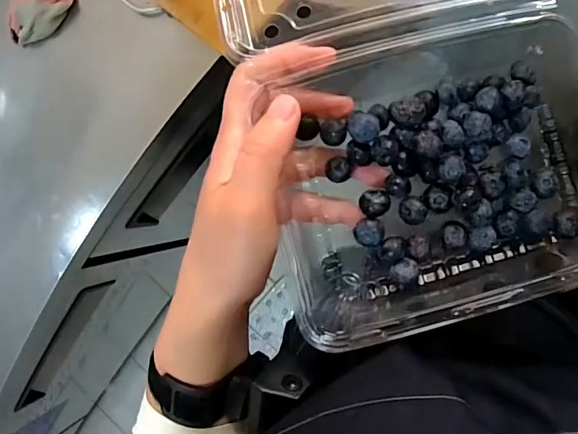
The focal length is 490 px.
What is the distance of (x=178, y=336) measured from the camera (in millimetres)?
254

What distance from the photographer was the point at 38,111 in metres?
0.572

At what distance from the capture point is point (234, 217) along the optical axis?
21.0cm

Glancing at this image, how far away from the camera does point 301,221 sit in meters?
0.265

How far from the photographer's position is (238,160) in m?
0.211
